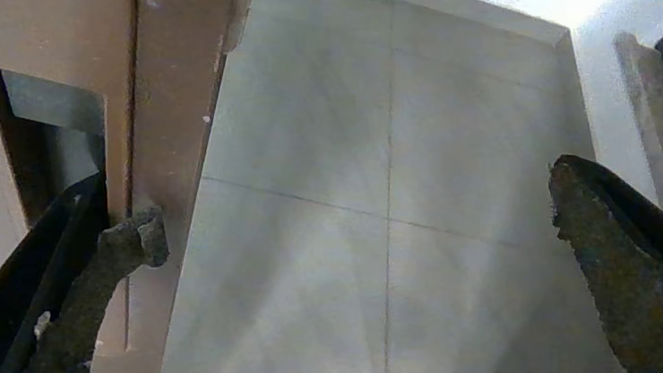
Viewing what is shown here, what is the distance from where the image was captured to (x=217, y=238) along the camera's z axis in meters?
1.244

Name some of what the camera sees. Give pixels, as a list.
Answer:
- recessed handle (47,136)

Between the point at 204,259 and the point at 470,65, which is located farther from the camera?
the point at 470,65

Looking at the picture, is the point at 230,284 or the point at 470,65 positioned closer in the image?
the point at 230,284

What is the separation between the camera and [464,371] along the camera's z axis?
4.176 ft

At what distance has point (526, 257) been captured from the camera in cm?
143.6

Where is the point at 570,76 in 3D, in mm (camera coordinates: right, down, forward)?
(688, -317, 1711)

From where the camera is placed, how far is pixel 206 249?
122.4cm

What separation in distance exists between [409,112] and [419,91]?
0.273ft

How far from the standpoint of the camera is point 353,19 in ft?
5.328

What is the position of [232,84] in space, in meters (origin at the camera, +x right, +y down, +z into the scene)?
(-0.247, -0.252, 1.422)

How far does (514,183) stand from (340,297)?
58.0 centimetres

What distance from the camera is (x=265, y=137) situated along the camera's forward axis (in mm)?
1385

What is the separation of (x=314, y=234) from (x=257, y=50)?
51.9 centimetres

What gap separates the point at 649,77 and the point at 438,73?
20.05 inches

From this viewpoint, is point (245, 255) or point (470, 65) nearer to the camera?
point (245, 255)

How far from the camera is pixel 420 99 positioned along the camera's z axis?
5.147 feet

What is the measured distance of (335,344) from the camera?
1.219 metres
